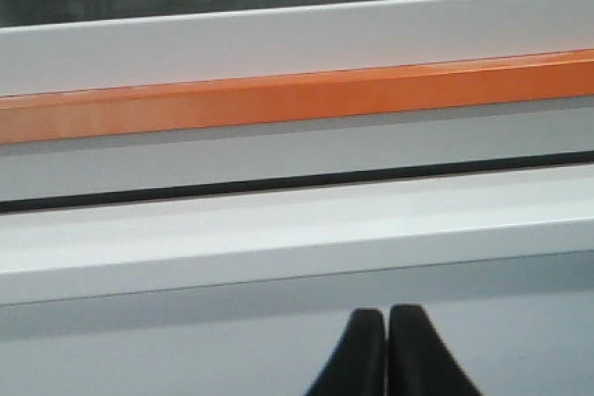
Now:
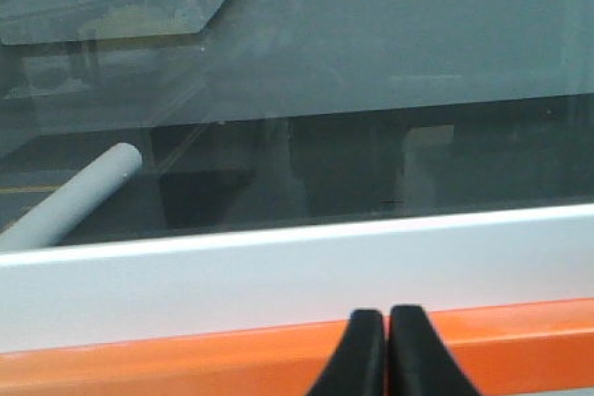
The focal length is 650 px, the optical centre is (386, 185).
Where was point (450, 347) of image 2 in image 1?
[416, 76]
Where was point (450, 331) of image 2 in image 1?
[417, 70]
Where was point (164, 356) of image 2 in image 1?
[236, 86]
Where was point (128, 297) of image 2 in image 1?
[211, 50]
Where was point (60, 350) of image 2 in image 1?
[167, 88]
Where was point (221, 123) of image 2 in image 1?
hidden
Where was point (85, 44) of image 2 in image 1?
out of view
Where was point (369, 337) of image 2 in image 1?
on the gripper
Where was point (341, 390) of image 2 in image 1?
on the gripper
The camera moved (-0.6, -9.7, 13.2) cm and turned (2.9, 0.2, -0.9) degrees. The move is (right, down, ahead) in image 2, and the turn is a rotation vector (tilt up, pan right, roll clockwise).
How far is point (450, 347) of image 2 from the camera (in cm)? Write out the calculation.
Match in image 1: (416, 76)
Lens distortion: small
Without the rotation = (416, 76) rotated by (-2.9, -0.2, 0.9) degrees = (415, 110)
Shift in y = 110 - 347 = -237 px
Pixels from centre = 110 - 185 = -75 px
Depth = (focal length * move down - pixels from centre * move ahead) / shift = (650 * (-9.7) - (-75) * 13.2) / (-237) = (-6305 - (-990)) / (-237) = -5315 / (-237) = 22.4 cm
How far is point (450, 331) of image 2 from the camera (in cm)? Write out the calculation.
Match in image 1: (417, 70)
Lens distortion: small
Without the rotation = (417, 70) rotated by (-2.9, -0.2, 0.9) degrees = (416, 104)
Shift in y = 104 - 331 = -227 px
Pixels from centre = 104 - 185 = -81 px
Depth = (focal length * move down - pixels from centre * move ahead) / shift = (650 * (-9.7) - (-81) * 13.2) / (-227) = (-6305 - (-1069.2)) / (-227) = -5235.8 / (-227) = 23.1 cm
